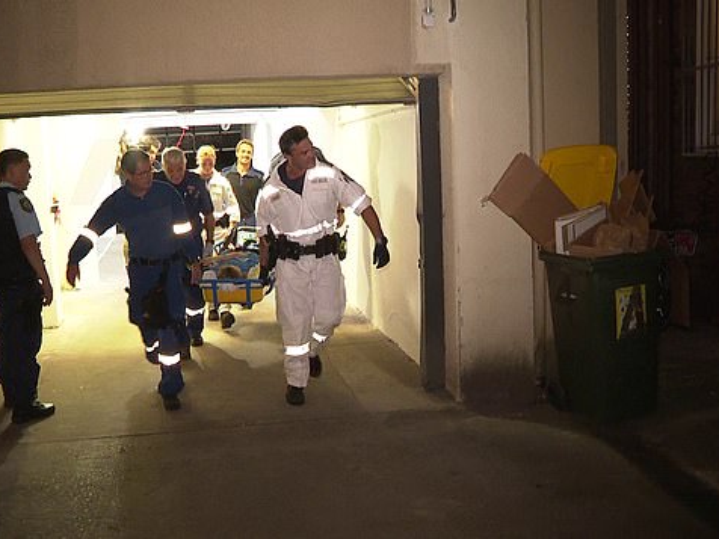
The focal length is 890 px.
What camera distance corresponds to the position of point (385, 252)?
6.26 meters

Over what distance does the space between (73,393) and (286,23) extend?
3323mm

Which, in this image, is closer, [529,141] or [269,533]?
[269,533]

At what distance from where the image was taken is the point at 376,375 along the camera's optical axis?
7053 mm

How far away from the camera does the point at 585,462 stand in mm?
5043

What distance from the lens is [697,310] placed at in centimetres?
841

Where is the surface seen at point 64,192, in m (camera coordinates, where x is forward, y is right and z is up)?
(11.97, -4.00, 1.04)

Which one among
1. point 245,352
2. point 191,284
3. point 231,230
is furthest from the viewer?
point 231,230

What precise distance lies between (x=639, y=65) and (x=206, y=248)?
15.1ft

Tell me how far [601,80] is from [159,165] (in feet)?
23.5

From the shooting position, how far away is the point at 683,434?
17.8 ft

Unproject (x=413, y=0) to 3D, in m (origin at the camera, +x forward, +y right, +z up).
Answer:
(5.65, 0.34, 1.70)

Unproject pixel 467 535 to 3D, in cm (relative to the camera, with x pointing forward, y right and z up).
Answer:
(420, 50, -124)

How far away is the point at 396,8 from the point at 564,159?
4.73 feet

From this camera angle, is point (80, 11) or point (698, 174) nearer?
point (80, 11)

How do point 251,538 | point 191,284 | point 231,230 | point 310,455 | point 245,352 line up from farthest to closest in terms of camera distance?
point 231,230
point 245,352
point 191,284
point 310,455
point 251,538

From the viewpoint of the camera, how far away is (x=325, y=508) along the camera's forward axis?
452cm

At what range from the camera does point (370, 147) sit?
8.51m

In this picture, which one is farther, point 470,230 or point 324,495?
point 470,230

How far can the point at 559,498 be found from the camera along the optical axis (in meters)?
4.56

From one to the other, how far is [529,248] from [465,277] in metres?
0.47

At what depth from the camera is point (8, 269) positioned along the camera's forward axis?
5874 mm

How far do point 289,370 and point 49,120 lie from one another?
6209 mm
